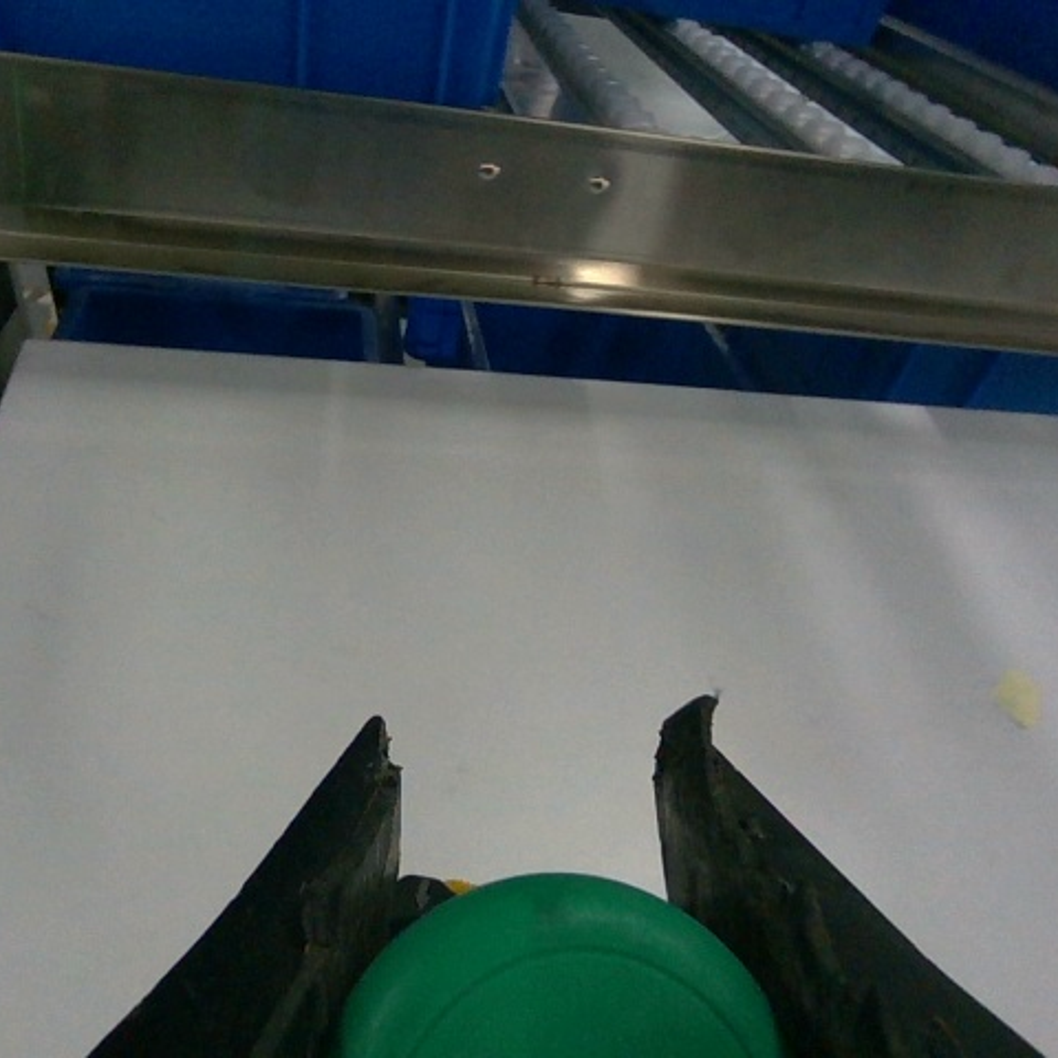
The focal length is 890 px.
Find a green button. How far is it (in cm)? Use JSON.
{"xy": [556, 970], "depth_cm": 6.7}
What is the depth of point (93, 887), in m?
0.345
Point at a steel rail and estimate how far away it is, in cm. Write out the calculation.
Pixel: (437, 212)
Edge pixels: (422, 293), (443, 109)
Span in the image = sqrt((443 - 422)**2 + (293 - 109)**2) = 185 px
Physical span ~ 9.6 cm
Depth = focal length * physical span / span in the image = 890 * 9.6 / 185 = 46.2 cm
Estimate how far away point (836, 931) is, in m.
0.066
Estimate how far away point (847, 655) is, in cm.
47.3
